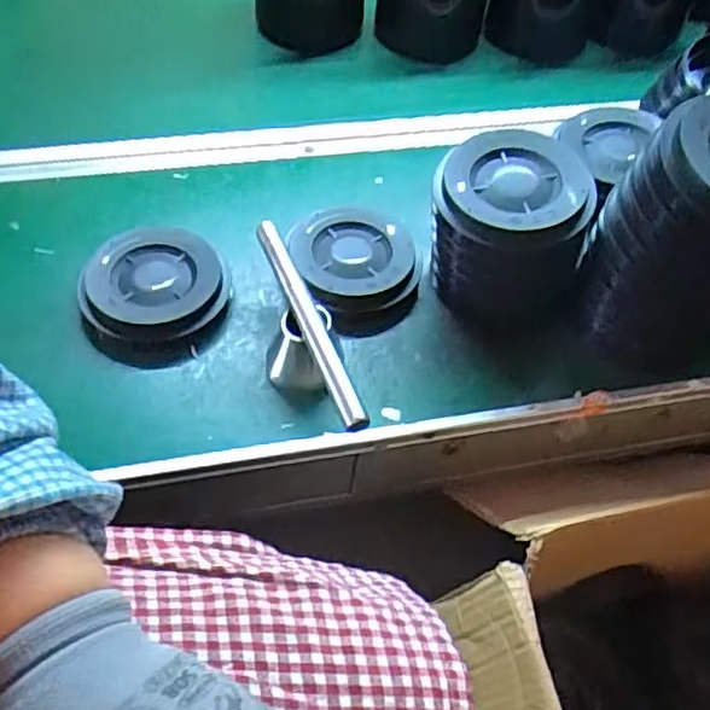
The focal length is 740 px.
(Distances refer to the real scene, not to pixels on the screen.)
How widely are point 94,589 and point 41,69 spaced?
0.931 metres

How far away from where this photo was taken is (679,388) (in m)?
0.613

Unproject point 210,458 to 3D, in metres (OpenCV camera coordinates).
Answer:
(-0.106, 0.076, 0.541)

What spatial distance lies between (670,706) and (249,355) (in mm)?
499

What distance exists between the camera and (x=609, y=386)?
0.604 m

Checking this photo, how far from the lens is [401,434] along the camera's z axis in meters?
0.567

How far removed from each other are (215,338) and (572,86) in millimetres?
556

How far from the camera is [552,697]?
48.7cm

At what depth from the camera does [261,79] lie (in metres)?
0.883

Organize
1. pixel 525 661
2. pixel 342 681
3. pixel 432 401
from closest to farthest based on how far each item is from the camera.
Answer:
pixel 342 681 → pixel 525 661 → pixel 432 401

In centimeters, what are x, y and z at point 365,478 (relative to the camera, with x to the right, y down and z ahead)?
(0.9, 11.0, 65.2)

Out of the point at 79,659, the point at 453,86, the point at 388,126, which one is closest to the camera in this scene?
the point at 79,659

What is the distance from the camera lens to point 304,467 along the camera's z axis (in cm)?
57.4

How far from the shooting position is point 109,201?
2.293ft

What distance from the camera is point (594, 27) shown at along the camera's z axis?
3.225ft

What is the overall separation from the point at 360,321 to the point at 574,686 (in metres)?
0.392

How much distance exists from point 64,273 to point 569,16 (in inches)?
28.48

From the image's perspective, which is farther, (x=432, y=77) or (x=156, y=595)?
(x=432, y=77)

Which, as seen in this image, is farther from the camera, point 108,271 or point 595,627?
point 595,627

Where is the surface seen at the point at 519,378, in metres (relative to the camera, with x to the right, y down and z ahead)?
(0.135, 0.019, 0.605)

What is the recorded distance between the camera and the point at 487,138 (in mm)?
606

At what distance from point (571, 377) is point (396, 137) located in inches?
13.30
